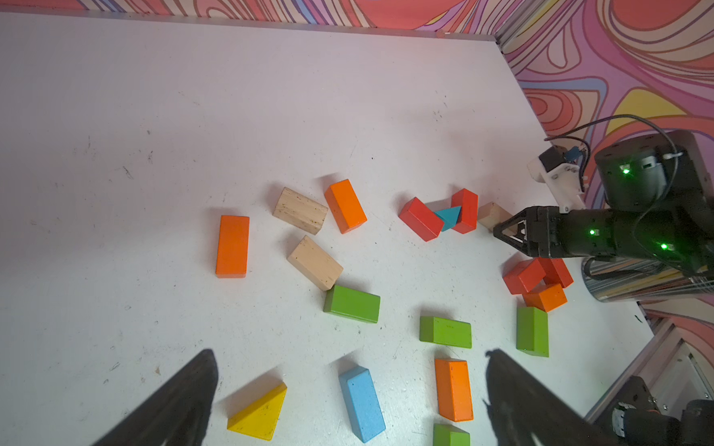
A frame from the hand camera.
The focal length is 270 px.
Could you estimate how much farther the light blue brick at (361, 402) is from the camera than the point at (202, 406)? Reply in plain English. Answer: The difference in camera distance, the light blue brick at (361, 402) minus the point at (202, 406), is 8.1 in.
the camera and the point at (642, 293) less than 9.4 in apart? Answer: nope
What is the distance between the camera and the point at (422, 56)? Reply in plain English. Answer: The z-distance from the camera to the point at (422, 56) is 21.8 in.
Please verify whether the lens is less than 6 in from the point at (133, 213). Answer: nope
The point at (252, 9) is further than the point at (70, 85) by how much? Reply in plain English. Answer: How much farther the point at (252, 9) is than the point at (70, 85) from the camera: 5.0 in.
